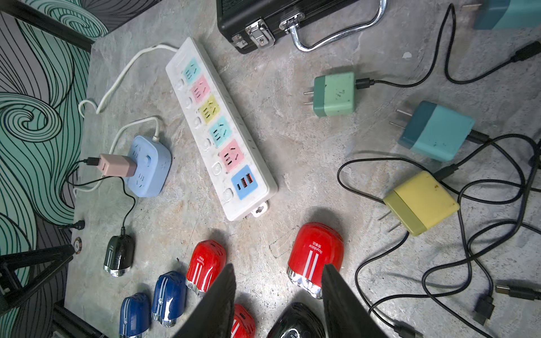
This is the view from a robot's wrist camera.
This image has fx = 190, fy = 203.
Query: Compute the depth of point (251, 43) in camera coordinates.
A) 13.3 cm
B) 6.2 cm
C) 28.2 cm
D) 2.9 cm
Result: C) 28.2 cm
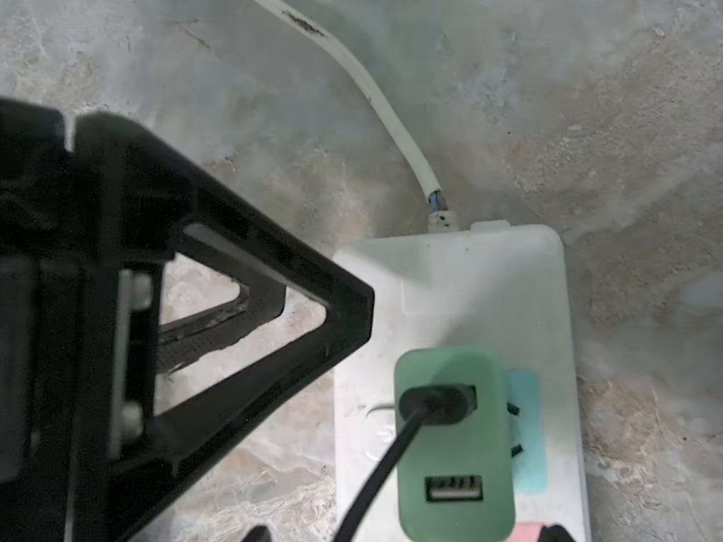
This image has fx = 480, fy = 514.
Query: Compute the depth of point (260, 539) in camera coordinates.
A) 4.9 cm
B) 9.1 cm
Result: B) 9.1 cm
